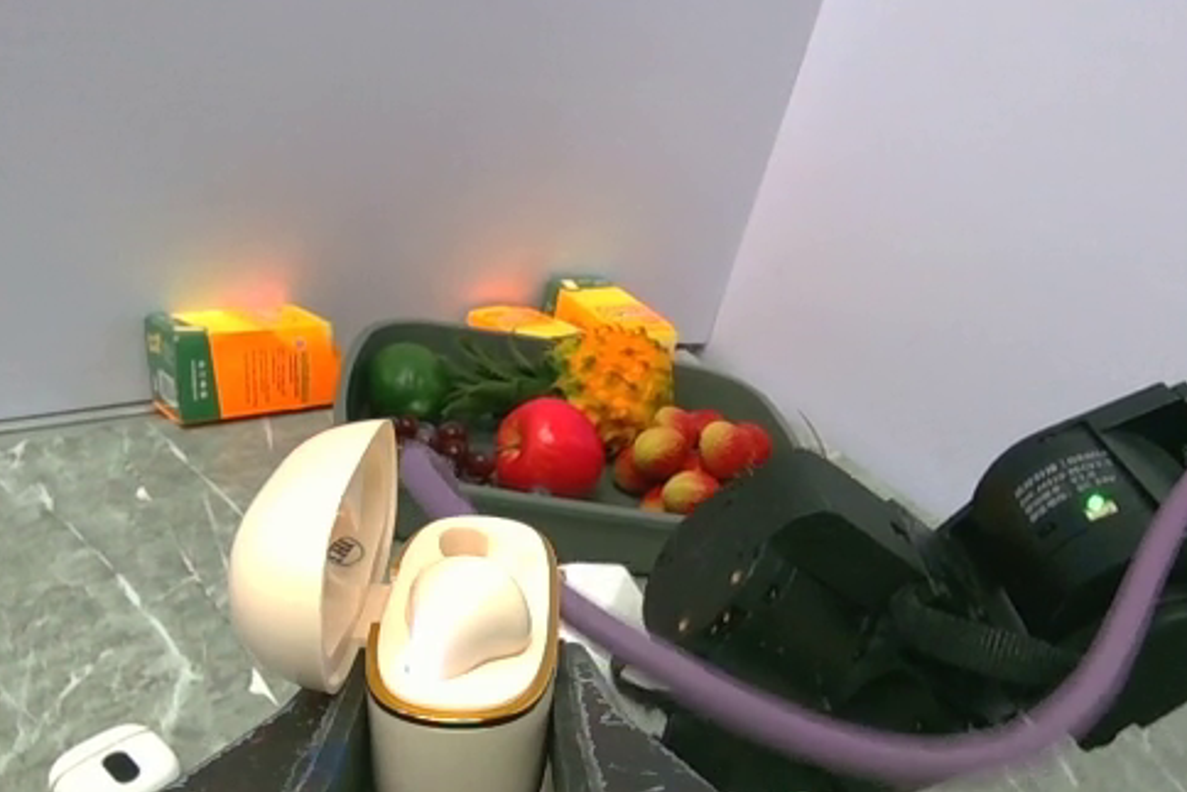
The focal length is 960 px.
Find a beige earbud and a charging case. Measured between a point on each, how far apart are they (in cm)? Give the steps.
Beige earbud: pixel (472, 621), depth ≈ 11.0 cm
Charging case: pixel (317, 592), depth ≈ 10.2 cm
Gap across the image ≈ 1.6 cm
Depth gap = 11.0 − 10.2 = 0.8 cm
Total distance = √(gap across the image² + depth gap²) = √(1.6² + 0.8²) = 1.8 cm
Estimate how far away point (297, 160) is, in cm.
72.3
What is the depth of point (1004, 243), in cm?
78.5
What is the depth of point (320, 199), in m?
0.753
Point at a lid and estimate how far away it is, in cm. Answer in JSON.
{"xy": [312, 543], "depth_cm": 10.4}
